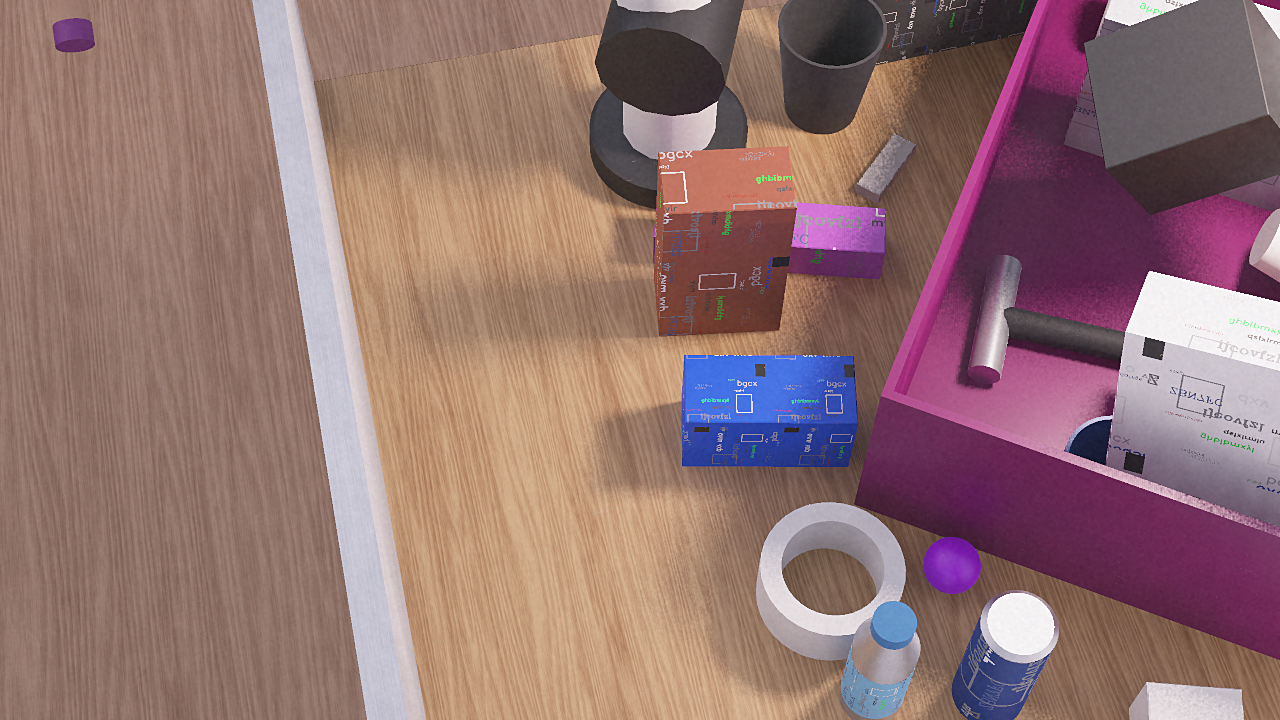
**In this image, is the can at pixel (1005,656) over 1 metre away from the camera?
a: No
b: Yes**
b: Yes

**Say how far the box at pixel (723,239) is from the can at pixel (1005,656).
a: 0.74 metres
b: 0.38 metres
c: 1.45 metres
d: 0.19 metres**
b: 0.38 metres

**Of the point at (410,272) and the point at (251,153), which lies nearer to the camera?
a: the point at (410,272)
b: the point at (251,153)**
a: the point at (410,272)

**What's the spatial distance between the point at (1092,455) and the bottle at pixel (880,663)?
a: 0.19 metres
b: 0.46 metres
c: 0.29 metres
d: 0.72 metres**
c: 0.29 metres

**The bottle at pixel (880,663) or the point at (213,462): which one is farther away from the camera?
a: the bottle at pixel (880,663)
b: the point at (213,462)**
b: the point at (213,462)

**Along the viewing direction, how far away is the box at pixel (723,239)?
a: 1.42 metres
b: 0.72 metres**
a: 1.42 metres

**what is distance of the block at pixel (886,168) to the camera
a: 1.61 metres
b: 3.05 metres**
a: 1.61 metres

